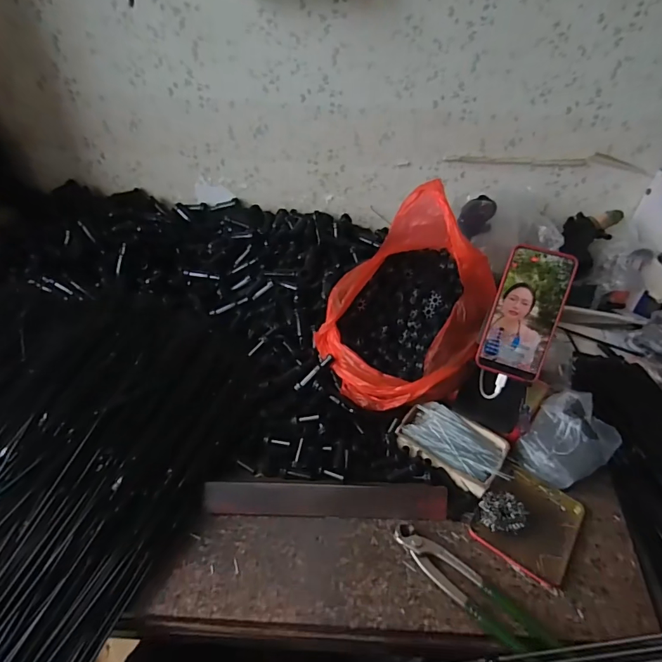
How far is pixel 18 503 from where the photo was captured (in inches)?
16.74

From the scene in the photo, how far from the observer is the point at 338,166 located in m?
0.79

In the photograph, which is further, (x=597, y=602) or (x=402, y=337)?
(x=402, y=337)

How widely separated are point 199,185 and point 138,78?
0.19 metres

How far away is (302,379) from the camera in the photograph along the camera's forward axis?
580 mm

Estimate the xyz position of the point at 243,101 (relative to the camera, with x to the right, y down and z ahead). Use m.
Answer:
(-0.150, -0.393, 0.728)

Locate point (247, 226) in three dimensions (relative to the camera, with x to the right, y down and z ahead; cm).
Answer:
(-15.7, -19.7, 80.0)

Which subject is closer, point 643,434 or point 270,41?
point 643,434

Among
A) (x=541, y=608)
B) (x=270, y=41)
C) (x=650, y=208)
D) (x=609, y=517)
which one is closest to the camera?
(x=541, y=608)

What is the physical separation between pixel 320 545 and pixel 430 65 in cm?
71.9

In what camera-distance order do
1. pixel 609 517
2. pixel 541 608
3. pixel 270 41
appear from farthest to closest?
pixel 270 41
pixel 609 517
pixel 541 608

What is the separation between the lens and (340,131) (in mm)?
752

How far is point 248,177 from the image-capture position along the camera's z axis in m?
0.81

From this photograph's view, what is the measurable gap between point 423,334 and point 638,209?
1.819ft

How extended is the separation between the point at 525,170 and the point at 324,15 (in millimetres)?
425

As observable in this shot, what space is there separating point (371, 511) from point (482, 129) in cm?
64.6

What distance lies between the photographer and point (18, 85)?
717 mm

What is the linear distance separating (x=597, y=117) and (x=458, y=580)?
2.443ft

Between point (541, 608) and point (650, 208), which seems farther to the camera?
point (650, 208)

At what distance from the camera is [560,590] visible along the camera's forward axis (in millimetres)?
443

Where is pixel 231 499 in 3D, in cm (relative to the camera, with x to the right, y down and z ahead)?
(-11.7, 19.9, 50.0)

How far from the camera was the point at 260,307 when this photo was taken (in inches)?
26.85

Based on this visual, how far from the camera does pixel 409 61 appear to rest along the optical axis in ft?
2.23
